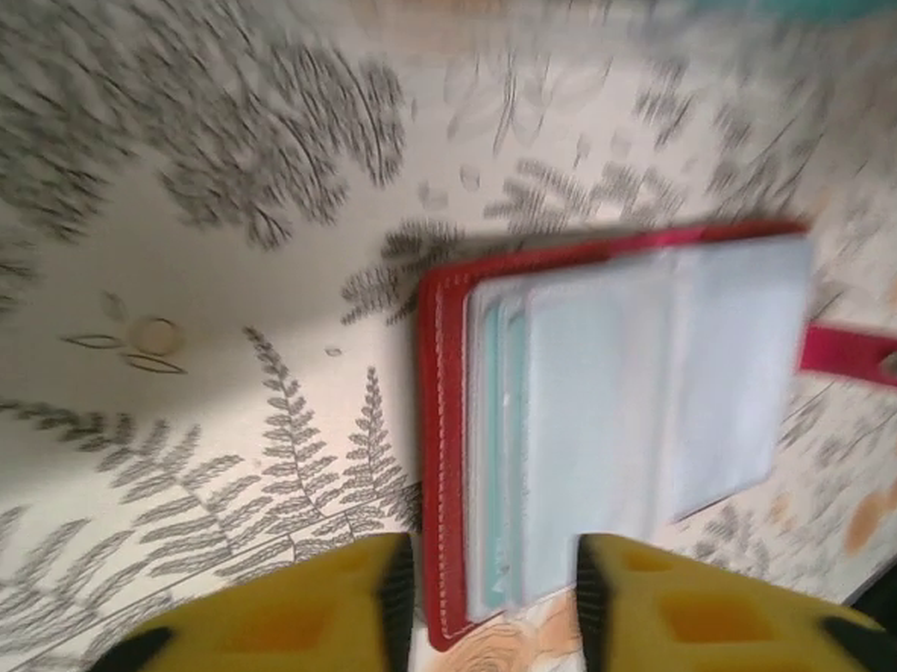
the card holder @ [601, 419] along-axis distance ahead of gripper: 0.069 metres
sideways offset of the card holder @ [601, 419] from fingertips: right by 0.030 metres
